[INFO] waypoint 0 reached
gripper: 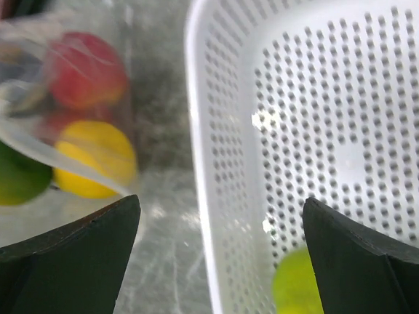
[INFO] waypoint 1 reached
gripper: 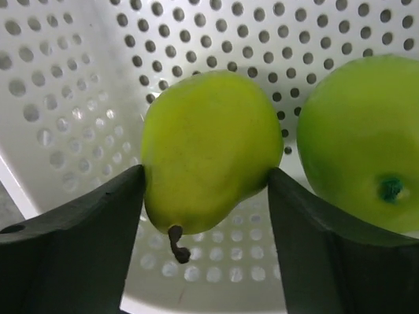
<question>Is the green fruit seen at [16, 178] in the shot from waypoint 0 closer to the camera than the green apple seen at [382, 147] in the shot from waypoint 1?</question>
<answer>No</answer>
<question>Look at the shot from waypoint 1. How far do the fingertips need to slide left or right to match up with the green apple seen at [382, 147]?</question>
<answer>Right 7 cm</answer>
